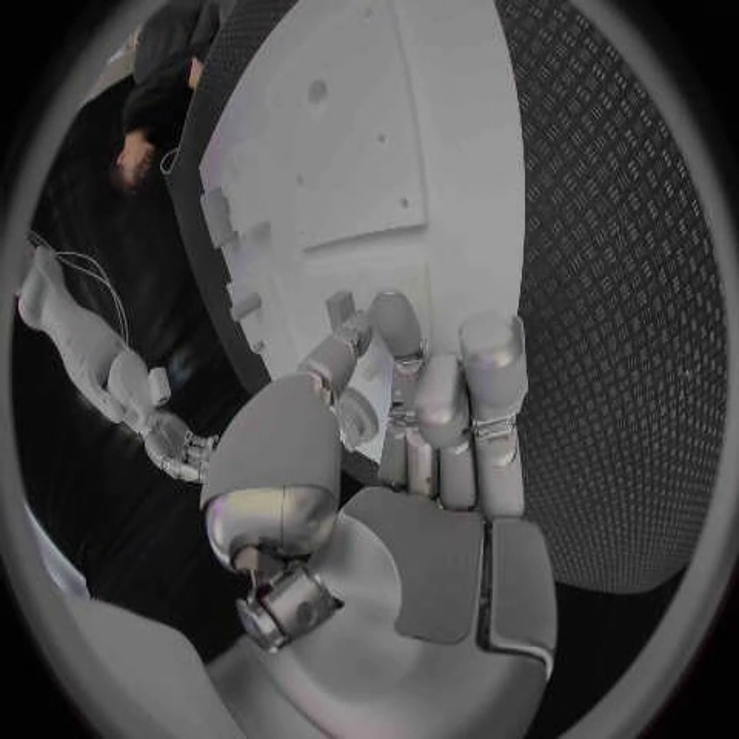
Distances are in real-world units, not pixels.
What distance is there between point 496,210 and point 325,213?
~10.6 centimeters
What's the depth to point 496,210?
~8.0 centimeters
i need the depth for point 453,205
~9.1 centimeters
Where along the depth axis is point 478,253, counting from the camera?
~9.6 centimeters
